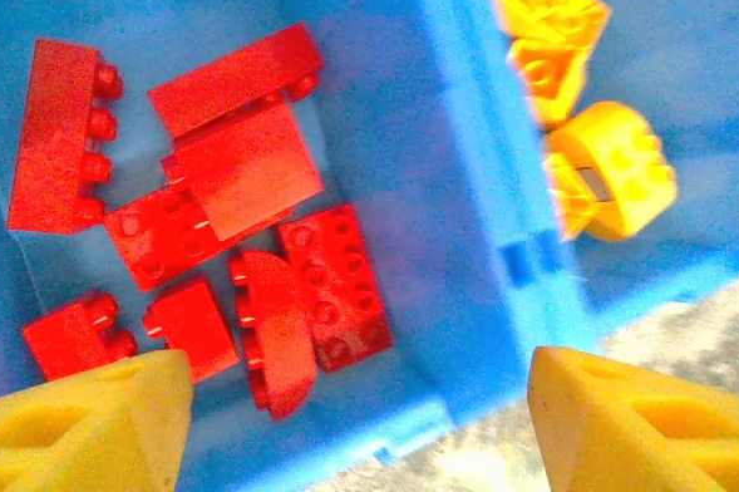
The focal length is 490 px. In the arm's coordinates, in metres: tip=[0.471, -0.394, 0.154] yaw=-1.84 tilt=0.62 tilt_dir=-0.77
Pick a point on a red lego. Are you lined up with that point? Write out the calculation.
Red lego: at (67, 121)
Spot straight below the gripper: (278, 309)
Offset right in the picture ~ -0.071 m
Offset up in the picture ~ 0.065 m
Picture right, in the arm's axes = (cos(yaw), sin(yaw)) = (cos(-1.84), sin(-1.84)) = (-0.266, -0.964)
Picture up, in the arm's axes = (-sin(yaw), cos(yaw)) = (0.964, -0.266)
Move = offset right * picture right + offset up * picture up = -0.071 * (-0.266, -0.964) + 0.065 * (0.964, -0.266) = (0.082, 0.051) m
Goal = tip + move = (0.471, -0.394) + (0.082, 0.051) = (0.553, -0.343) m
Distance to move = sqrt(0.082**2 + 0.051**2) = 0.097 m
Lined up (within 0.02 m)? 0.097 >= 0.02, so no
